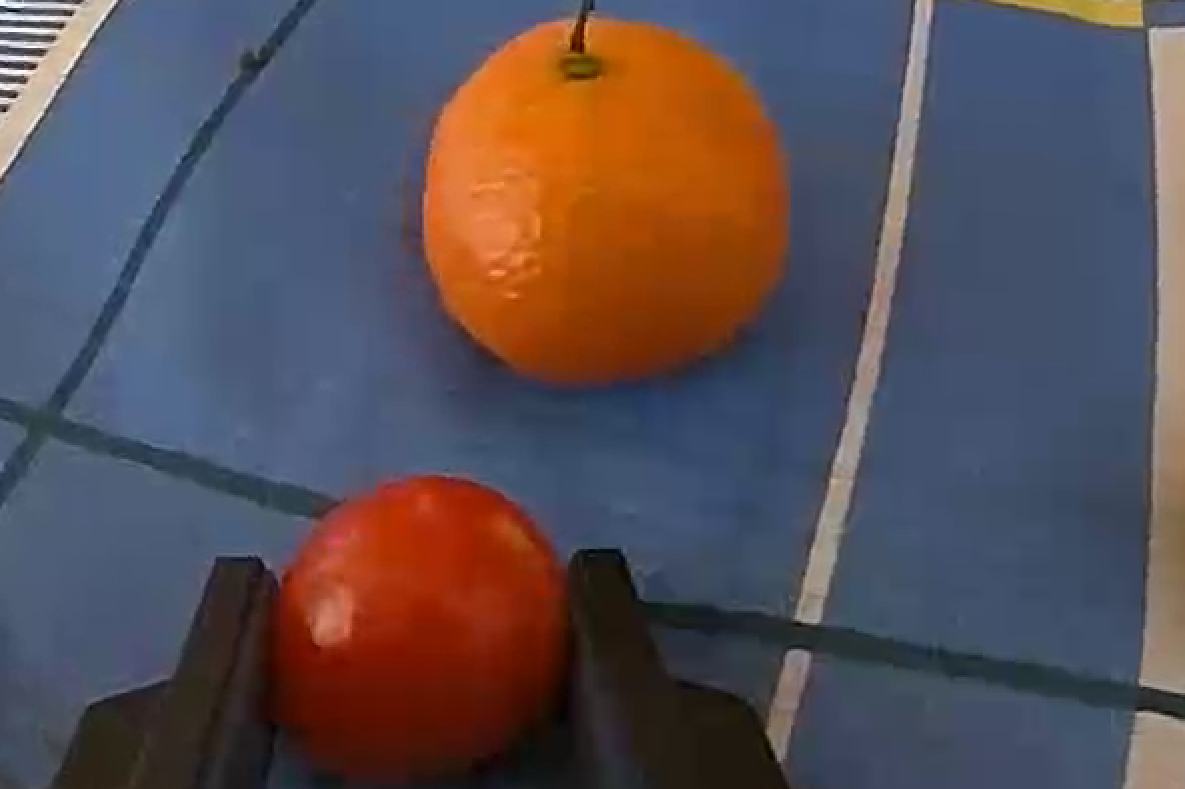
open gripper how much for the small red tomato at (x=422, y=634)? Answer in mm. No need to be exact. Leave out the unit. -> 26
